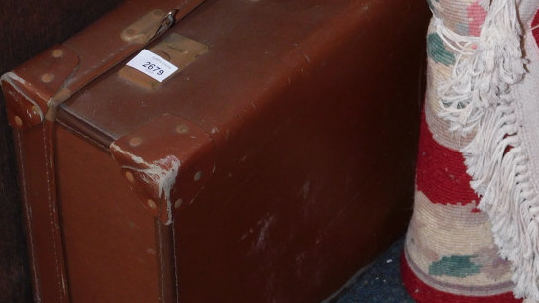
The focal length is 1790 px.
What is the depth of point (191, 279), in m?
1.632
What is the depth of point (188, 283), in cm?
163.0
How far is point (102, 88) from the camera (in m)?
1.637
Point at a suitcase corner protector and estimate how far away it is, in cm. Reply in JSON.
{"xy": [165, 163], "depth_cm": 155.1}
